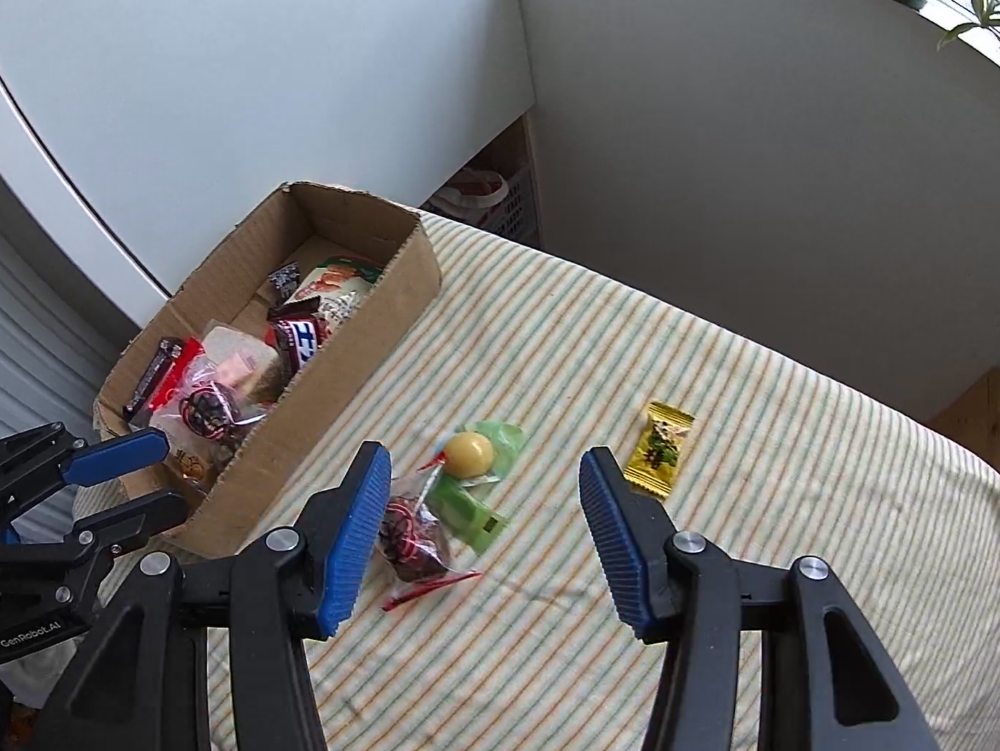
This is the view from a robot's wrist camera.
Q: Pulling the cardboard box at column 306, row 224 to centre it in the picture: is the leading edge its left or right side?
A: right
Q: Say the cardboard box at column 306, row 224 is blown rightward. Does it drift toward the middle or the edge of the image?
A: the middle
